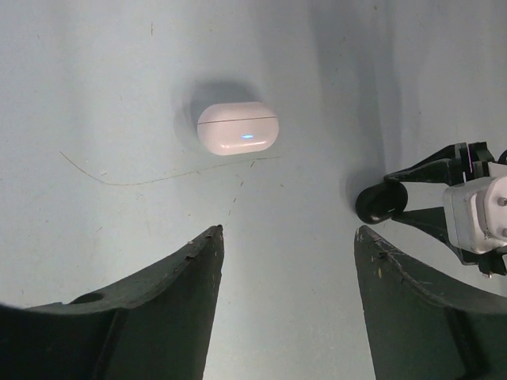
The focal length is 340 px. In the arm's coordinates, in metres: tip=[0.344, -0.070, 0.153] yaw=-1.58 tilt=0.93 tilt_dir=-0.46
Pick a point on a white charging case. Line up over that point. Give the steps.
White charging case: at (238, 127)
Where the gripper would land: (199, 203)
Gap right in the image ≈ 0.025 m
Gap up in the image ≈ 0.060 m
Image right, in the arm's axes = (cos(yaw), sin(yaw)) = (cos(-1.58), sin(-1.58)) = (-0.009, -1.000)
Image up, in the arm's axes = (-sin(yaw), cos(yaw)) = (1.000, -0.009)
Move = gap right · image right + gap up · image up = 0.025 · (-0.009, -1.000) + 0.060 · (1.000, -0.009) = (0.060, -0.026) m
Goal = tip + move = (0.344, -0.070) + (0.060, -0.026) = (0.404, -0.096) m
Distance to move = √(0.060² + (-0.026)²) = 0.065 m
Lined up to begin with (within 0.02 m)? 0.065 ≥ 0.02, so no
